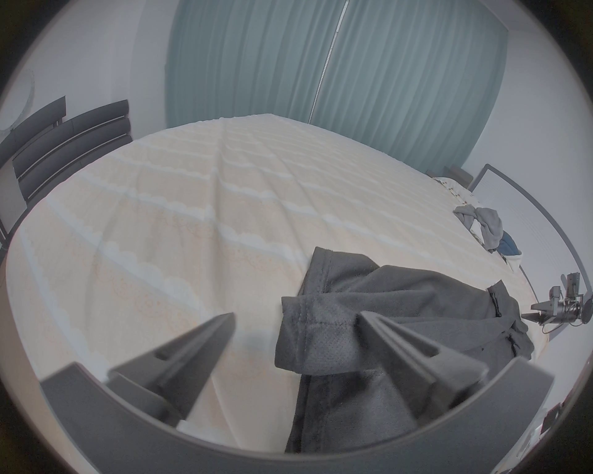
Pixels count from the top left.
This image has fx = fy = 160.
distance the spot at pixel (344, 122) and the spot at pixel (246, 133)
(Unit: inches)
47.9 inches.

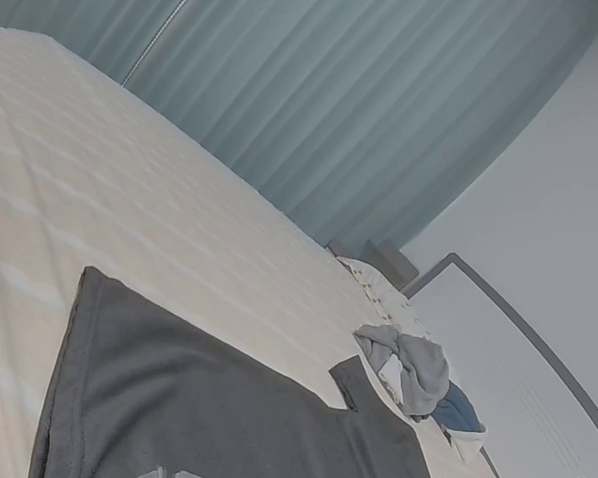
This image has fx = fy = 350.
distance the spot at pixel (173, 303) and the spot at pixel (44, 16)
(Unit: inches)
61.4 inches.

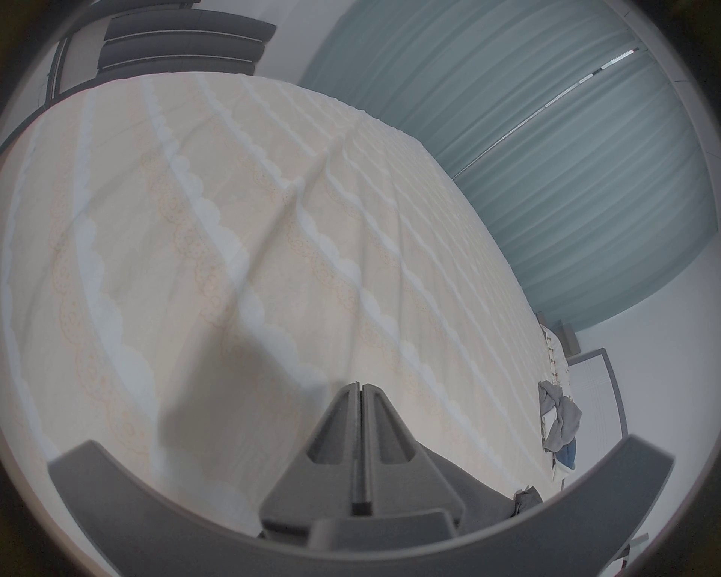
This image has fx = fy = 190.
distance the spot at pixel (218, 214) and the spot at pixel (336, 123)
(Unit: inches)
13.5 inches.

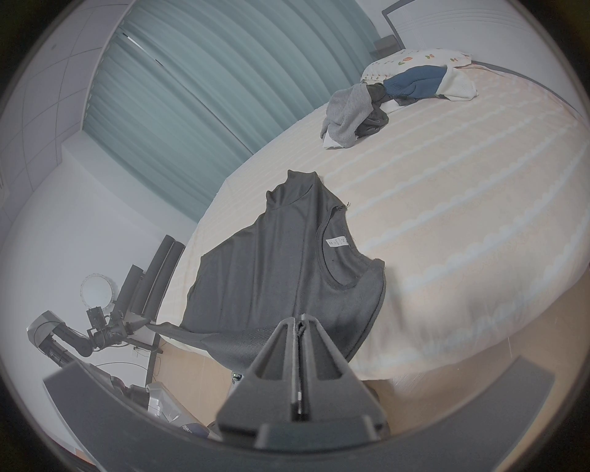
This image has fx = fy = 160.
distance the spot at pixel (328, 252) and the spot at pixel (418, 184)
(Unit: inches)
7.6 inches.

